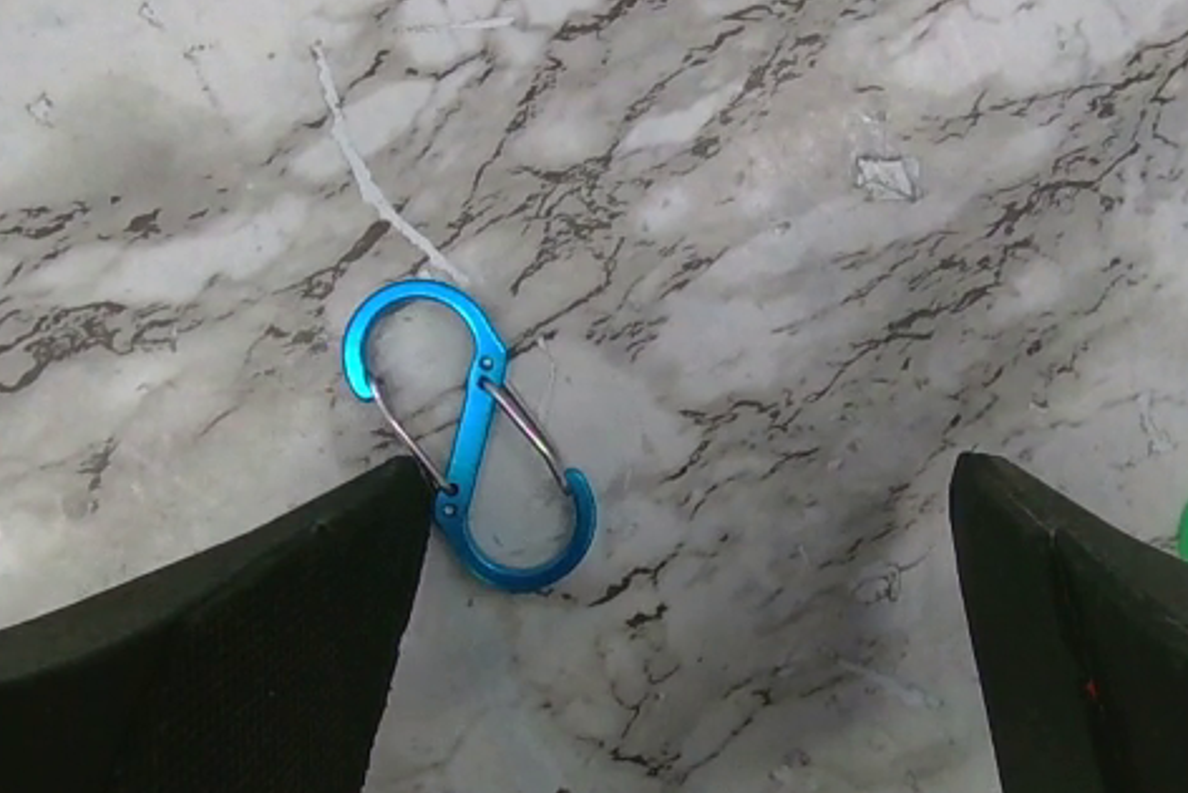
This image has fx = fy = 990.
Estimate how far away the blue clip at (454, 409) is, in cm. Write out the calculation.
True span ~ 5.2 cm
Edge pixels: (381, 293), (561, 578)
Apparent span = sqrt((561 - 381)**2 + (578 - 293)**2) = 337 px
Depth = focal length * true span / apparent span = 990 * 5.2 / 337 = 15.3 cm
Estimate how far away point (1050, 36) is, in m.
0.174
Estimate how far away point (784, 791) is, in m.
0.163
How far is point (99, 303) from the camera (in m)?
0.144
